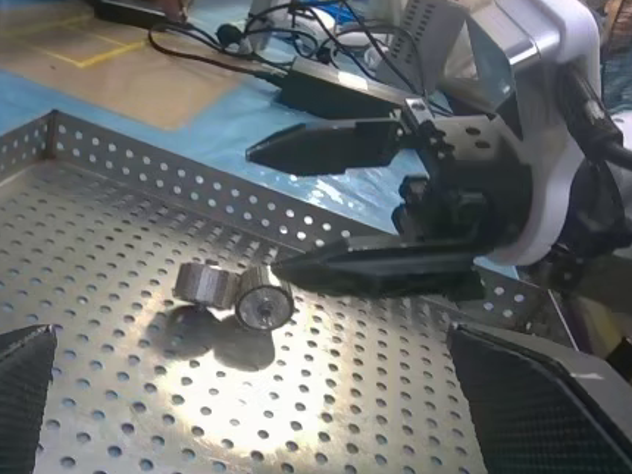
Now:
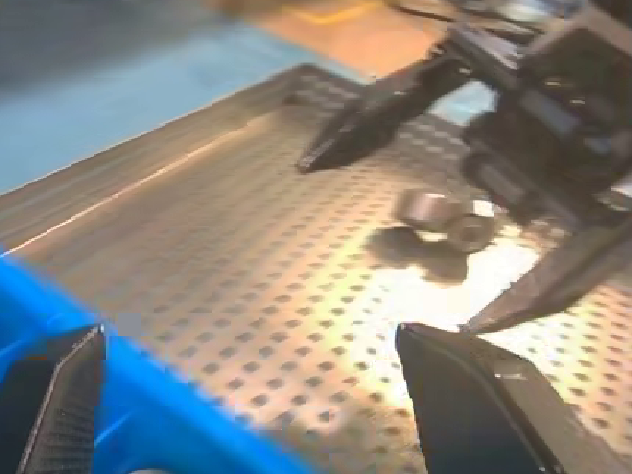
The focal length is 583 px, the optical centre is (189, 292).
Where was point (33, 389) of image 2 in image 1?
on the gripper
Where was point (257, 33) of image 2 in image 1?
[6, 76]
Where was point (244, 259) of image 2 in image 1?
out of view
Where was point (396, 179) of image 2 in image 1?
[177, 241]
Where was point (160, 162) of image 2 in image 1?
out of view
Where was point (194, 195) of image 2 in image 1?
out of view
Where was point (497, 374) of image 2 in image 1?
on the gripper
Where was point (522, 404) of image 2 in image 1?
on the gripper
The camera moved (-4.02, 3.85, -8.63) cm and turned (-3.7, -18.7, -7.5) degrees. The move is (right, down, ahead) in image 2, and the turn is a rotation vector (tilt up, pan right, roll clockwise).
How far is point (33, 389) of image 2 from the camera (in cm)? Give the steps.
Match in image 1: it moves with the camera, so can't triangulate
Estimated depth ≈ 7.8 cm
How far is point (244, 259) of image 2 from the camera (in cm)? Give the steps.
Match in image 1: out of view, so can't triangulate
Estimated depth ≈ 36.2 cm
